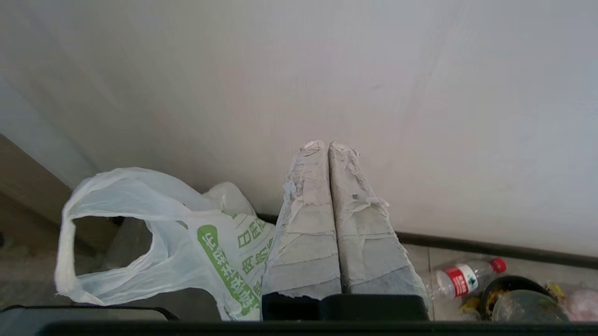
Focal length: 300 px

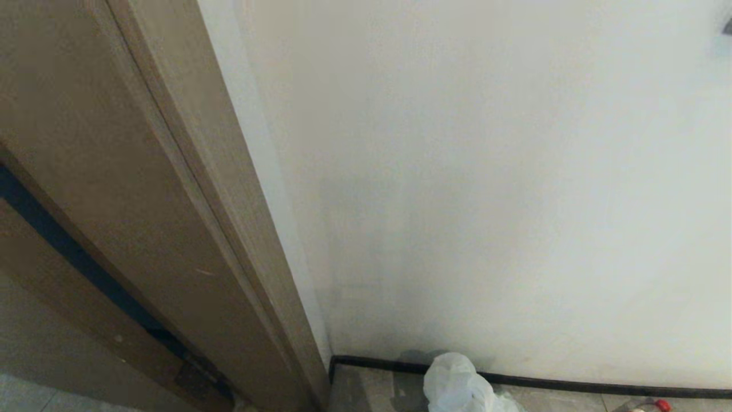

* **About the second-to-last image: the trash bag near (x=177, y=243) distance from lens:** 408 millimeters
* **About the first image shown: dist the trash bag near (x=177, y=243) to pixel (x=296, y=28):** 318 millimeters
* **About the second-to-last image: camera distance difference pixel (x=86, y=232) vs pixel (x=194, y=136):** 134 millimeters
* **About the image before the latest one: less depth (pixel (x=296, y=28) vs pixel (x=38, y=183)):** Pixel (x=296, y=28)
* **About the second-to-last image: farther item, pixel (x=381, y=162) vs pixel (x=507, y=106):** Pixel (x=381, y=162)
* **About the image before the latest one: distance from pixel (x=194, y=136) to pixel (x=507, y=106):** 501 millimeters
